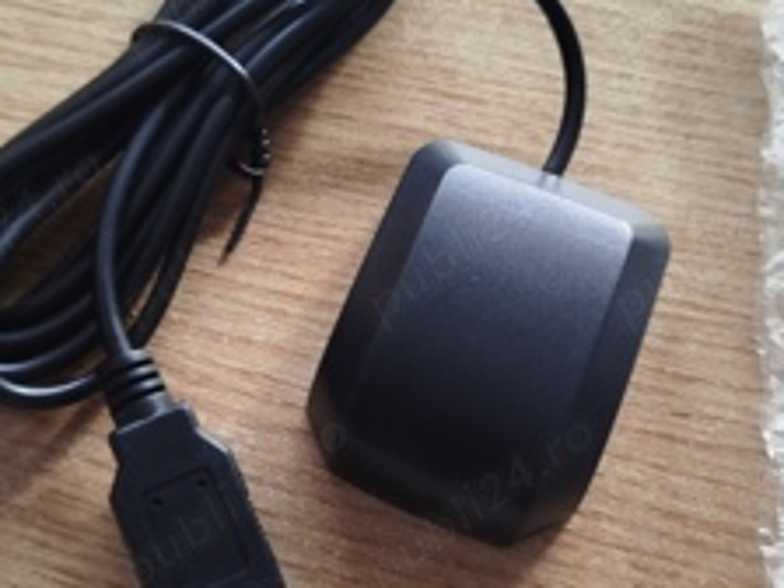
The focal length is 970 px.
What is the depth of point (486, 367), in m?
0.12
